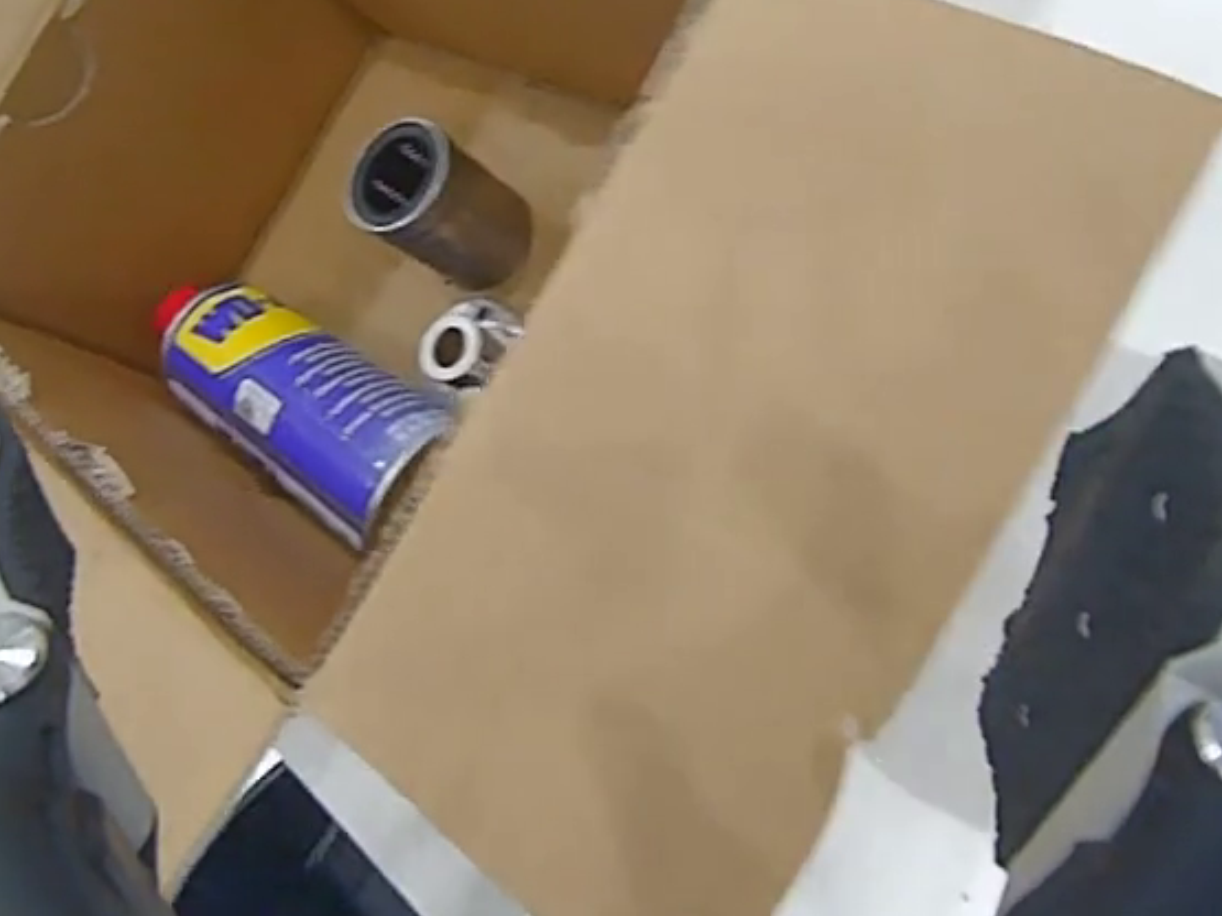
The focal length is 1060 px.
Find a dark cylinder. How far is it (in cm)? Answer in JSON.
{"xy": [437, 205], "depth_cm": 42.3}
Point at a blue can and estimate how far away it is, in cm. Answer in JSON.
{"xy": [309, 404], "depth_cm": 41.8}
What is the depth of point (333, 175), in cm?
55.1
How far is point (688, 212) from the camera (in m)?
0.258
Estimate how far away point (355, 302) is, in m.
0.514
